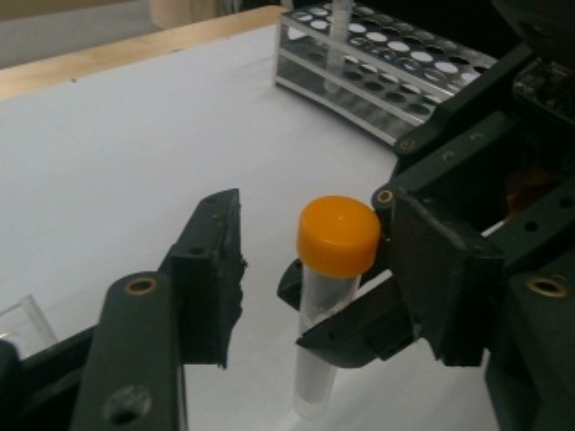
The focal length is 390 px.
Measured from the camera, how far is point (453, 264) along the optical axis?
0.229 feet

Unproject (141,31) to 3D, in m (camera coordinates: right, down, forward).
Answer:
(-0.770, -0.967, 2.016)

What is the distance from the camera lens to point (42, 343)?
0.127 m

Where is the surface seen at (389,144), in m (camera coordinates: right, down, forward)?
(0.093, -0.065, 0.361)

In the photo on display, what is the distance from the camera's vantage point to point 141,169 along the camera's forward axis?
0.298 metres

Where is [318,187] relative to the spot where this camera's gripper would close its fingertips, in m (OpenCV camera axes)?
(0.018, -0.024, 0.198)

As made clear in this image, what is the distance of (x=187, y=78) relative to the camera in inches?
15.91

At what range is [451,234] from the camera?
74 millimetres

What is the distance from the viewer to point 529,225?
10.6 cm

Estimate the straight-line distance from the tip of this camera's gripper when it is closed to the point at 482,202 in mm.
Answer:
69

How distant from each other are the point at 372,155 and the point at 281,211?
0.112m

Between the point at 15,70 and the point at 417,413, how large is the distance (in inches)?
19.41

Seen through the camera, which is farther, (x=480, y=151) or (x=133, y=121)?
(x=133, y=121)

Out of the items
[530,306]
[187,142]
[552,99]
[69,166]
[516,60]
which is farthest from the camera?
[187,142]

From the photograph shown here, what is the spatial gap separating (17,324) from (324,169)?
0.243 metres

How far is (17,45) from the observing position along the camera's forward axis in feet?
5.782

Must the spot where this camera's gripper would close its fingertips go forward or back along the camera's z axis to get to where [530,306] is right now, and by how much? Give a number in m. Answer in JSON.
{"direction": "back", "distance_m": 0.050}

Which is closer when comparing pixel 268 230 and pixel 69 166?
pixel 268 230

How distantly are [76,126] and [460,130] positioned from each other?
30.8 centimetres

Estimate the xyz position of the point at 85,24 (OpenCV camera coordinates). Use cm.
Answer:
(-106.3, -100.6, 200.6)

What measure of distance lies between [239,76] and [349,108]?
5.20 inches

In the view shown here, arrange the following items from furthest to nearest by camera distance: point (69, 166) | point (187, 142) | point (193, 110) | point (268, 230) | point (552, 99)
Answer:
point (193, 110) > point (187, 142) > point (69, 166) > point (268, 230) > point (552, 99)

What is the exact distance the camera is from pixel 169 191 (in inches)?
11.26

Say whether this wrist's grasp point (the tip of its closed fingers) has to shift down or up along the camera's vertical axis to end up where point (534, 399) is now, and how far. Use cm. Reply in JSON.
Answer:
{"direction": "down", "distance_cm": 2.6}

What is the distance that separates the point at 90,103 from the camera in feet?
1.155

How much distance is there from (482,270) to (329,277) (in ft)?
0.144

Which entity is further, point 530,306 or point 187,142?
point 187,142
